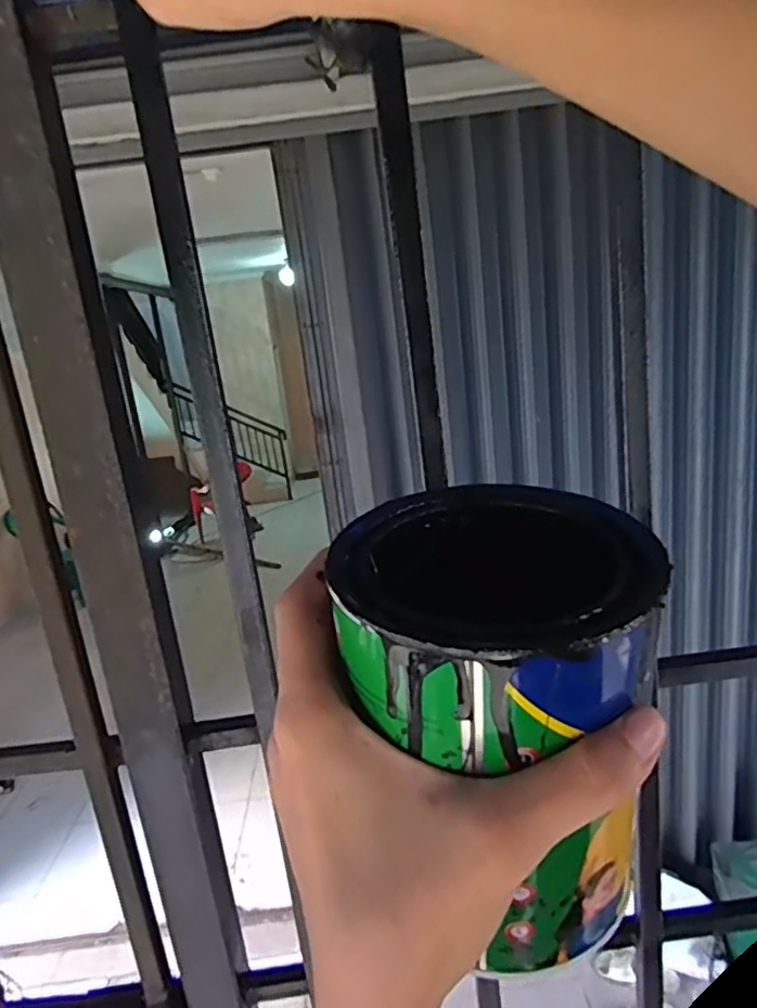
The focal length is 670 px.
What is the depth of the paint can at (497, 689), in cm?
21.3
